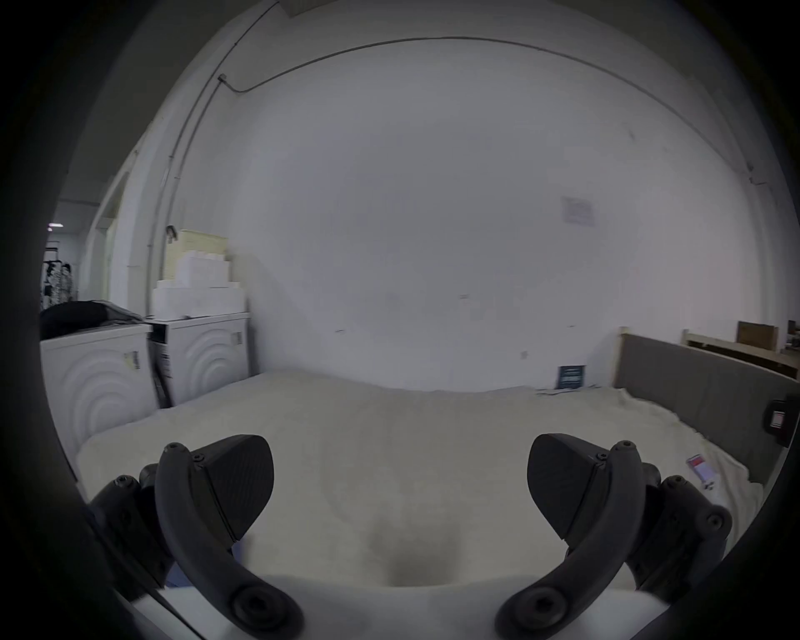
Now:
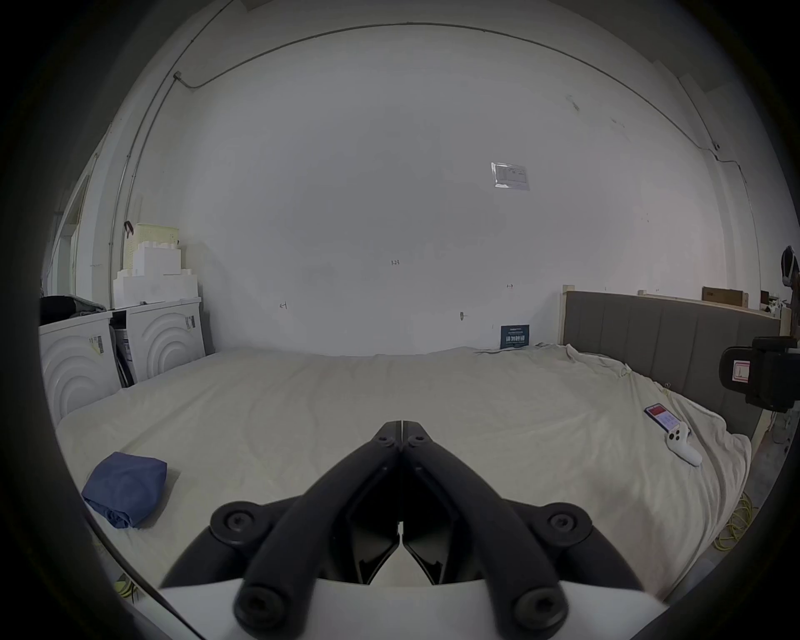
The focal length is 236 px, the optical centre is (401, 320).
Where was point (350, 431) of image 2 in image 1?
[438, 488]
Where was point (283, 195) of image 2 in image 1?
[343, 214]
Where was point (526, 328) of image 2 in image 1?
[582, 368]
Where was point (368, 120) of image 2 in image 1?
[434, 141]
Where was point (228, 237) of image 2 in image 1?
[281, 252]
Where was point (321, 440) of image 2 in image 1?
[411, 498]
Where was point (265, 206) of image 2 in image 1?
[323, 224]
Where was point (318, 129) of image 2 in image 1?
[380, 146]
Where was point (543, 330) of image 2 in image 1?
[598, 370]
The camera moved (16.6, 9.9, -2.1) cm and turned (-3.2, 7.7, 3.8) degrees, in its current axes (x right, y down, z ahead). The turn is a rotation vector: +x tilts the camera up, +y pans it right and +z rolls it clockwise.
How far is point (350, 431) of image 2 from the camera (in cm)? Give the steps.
Same point in image 1: (438, 488)
Lens distortion: too large to triangulate
Depth ~ 50.4 cm
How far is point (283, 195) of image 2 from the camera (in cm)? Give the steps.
Same point in image 1: (343, 214)
Lens distortion: too large to triangulate
Depth ~ 113.9 cm
